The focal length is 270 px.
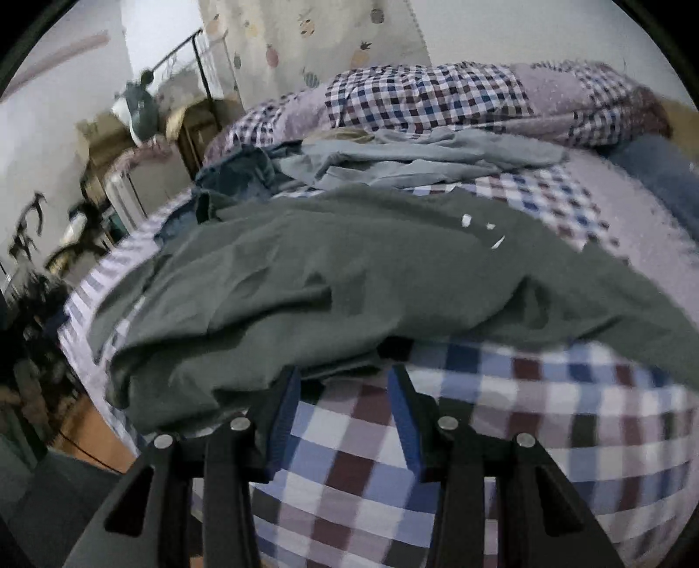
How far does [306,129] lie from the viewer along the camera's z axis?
0.768m

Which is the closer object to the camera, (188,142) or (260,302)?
(260,302)

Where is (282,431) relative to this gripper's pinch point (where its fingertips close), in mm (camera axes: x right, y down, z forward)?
(-21, 5, -50)

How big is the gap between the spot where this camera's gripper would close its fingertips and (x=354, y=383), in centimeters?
4.7

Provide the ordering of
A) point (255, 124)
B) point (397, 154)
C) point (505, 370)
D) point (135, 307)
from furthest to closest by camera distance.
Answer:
1. point (255, 124)
2. point (397, 154)
3. point (135, 307)
4. point (505, 370)

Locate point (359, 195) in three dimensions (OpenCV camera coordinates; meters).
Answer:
(0.018, -0.135, 0.320)

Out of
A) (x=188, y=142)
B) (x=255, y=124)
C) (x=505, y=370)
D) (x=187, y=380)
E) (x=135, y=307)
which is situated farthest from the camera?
(x=188, y=142)

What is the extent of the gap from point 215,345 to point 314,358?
9.0cm

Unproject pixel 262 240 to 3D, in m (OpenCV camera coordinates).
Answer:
(-0.080, -0.061, 0.247)

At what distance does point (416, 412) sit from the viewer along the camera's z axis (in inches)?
3.31

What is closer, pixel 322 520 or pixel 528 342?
pixel 322 520

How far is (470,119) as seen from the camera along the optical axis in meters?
0.590

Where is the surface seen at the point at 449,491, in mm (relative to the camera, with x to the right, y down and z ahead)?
(25, 45, 49)

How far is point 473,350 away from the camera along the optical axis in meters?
0.171

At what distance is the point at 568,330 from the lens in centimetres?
15.9

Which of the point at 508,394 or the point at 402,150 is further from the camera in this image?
the point at 402,150

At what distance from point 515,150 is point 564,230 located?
0.254 m

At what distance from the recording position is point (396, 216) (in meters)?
0.283

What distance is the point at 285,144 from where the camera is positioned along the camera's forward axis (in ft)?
1.773

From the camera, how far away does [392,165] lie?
1.415ft

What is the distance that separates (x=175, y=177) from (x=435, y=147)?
1.347m

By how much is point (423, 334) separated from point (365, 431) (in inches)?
2.96

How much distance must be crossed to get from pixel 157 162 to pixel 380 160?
123.8 centimetres

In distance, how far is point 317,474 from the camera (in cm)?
14.0

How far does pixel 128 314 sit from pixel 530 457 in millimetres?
465

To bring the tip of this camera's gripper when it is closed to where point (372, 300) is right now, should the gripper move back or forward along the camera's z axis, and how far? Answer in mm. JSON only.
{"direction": "forward", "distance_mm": 61}

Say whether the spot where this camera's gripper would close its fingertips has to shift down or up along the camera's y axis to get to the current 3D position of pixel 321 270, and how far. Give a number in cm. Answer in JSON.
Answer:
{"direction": "up", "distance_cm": 6.2}
